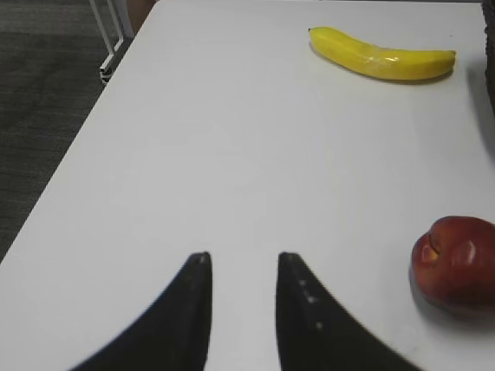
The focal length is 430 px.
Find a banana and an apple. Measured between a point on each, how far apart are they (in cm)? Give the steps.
Banana: at (382, 55), depth: about 46.7 cm
Apple: at (463, 262), depth: about 27.7 cm
Gap across the image: about 18.5 cm
Depth gap = 46.7 - 27.7 = 19.0 cm
Total distance = sqrt(gap across the image^2 + depth gap^2) = sqrt(18.5^2 + 19.0^2) = 26.5 cm
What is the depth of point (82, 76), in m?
1.73
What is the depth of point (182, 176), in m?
0.42
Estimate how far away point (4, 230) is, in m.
1.31
